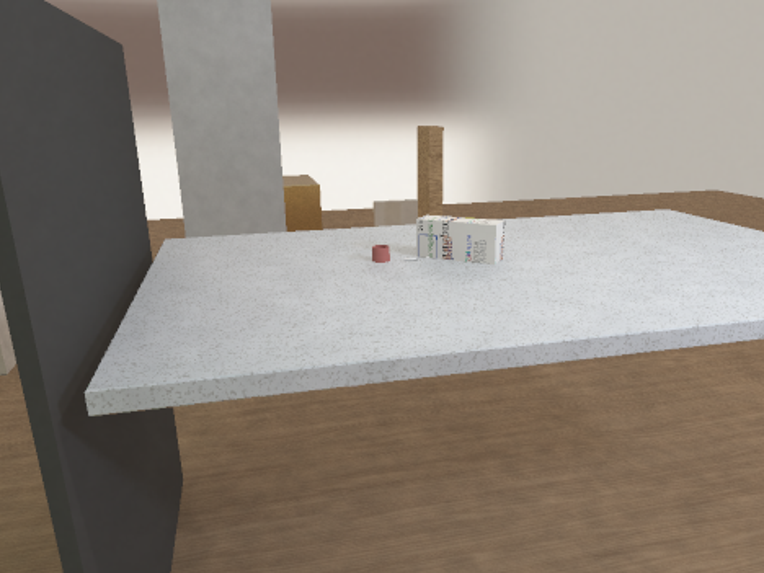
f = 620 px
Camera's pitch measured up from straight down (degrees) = 74
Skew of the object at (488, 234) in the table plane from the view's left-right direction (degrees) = 29
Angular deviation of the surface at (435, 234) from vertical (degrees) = 0
